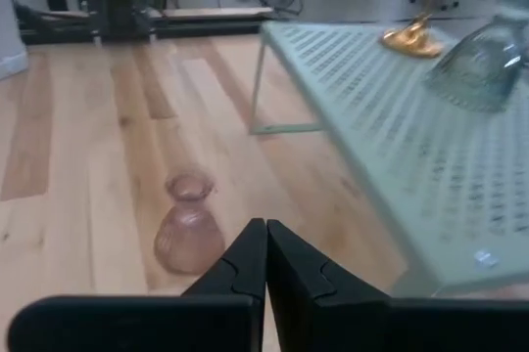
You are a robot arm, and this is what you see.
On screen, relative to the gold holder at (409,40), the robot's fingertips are lower.
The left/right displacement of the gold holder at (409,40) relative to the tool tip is 17.2 cm right.
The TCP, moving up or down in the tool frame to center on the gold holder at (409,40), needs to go 7.4 cm up.
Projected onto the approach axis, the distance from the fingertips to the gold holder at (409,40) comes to 26.9 cm.
